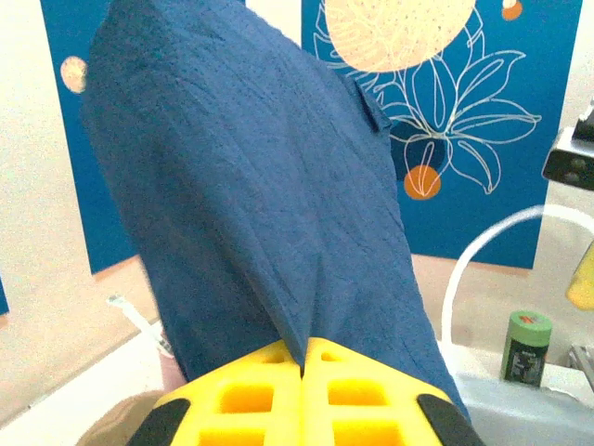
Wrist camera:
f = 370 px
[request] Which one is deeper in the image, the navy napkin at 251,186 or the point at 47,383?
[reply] The point at 47,383
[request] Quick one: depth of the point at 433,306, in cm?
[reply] 68.2cm
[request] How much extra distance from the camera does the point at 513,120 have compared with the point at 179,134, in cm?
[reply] 47.9cm
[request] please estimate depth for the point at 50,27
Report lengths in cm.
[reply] 49.5cm
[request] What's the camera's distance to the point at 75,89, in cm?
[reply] 53.5cm
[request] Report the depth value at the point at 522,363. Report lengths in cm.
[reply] 48.5cm
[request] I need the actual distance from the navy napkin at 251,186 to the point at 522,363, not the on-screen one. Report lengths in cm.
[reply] 54.6cm
